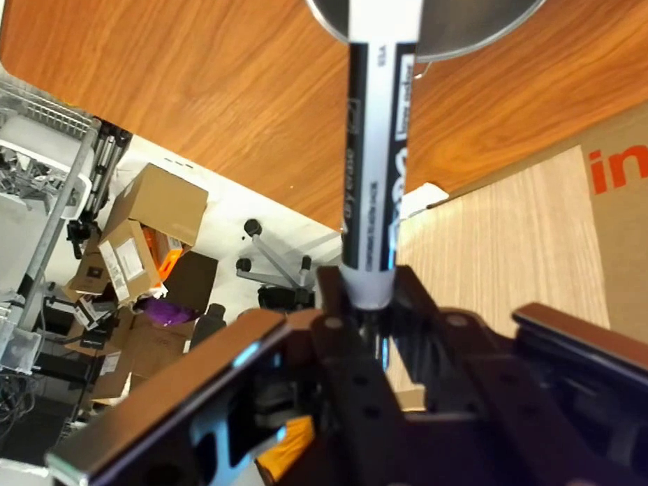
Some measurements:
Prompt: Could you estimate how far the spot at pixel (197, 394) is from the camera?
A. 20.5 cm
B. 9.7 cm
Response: B

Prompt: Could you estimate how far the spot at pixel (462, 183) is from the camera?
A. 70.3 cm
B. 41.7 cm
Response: B

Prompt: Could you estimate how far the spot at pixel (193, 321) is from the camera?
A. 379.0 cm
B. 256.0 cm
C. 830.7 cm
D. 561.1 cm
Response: B

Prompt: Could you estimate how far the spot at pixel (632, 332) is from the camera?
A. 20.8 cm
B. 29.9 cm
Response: B

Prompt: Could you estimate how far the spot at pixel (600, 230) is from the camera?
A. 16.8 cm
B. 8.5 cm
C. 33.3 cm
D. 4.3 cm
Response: C

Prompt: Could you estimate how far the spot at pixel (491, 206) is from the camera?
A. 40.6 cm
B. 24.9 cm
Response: A

